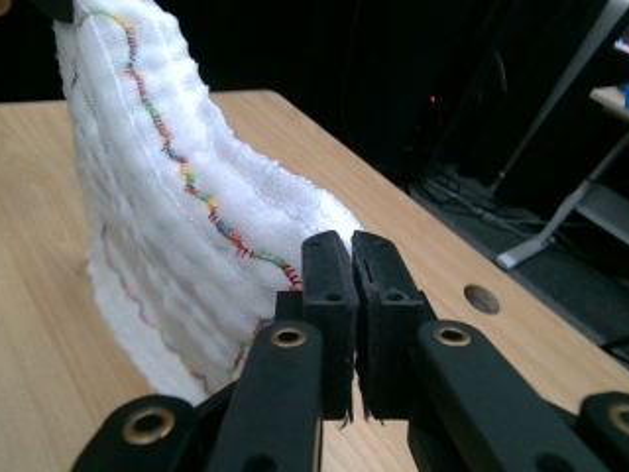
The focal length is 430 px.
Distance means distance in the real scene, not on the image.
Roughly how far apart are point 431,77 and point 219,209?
1691 millimetres

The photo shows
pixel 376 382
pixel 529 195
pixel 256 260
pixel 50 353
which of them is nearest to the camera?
pixel 376 382

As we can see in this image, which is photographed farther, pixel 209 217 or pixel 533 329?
pixel 533 329

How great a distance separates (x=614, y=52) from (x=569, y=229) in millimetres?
797

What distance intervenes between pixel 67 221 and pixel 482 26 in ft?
6.361

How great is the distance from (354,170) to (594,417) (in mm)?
661

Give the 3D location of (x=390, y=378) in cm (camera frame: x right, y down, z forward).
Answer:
(1.4, 2.6, 7.8)

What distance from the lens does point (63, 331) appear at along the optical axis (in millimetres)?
344

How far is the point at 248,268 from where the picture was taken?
0.135 m

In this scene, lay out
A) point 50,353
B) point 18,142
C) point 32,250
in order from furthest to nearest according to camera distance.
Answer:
point 18,142 > point 32,250 > point 50,353

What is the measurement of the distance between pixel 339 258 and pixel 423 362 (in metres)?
0.033

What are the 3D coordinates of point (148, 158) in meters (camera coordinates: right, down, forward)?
(-0.062, -0.029, 0.159)

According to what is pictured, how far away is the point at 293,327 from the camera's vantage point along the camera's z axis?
71mm

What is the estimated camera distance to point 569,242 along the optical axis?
6.827ft

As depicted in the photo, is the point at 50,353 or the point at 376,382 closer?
the point at 376,382

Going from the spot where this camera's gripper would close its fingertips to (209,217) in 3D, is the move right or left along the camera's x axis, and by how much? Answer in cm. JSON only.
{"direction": "left", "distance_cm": 4.4}

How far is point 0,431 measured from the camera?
28.0 centimetres

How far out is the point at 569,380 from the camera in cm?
48.2

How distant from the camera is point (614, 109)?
1516mm

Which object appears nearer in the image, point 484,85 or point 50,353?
point 50,353

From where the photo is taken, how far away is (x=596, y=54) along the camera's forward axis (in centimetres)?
182.7

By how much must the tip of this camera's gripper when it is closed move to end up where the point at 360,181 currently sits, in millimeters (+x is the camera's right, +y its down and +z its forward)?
(65, -92, 563)

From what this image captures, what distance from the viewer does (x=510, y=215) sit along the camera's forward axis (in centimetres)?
220.3

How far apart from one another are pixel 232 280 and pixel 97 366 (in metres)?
0.257

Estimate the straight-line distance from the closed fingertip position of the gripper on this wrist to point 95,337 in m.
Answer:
0.312

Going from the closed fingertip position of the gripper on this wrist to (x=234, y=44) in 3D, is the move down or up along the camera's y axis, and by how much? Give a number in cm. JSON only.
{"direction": "up", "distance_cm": 57.8}

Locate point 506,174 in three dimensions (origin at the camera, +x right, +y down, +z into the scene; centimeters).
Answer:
(99.8, -32.3, 223.3)
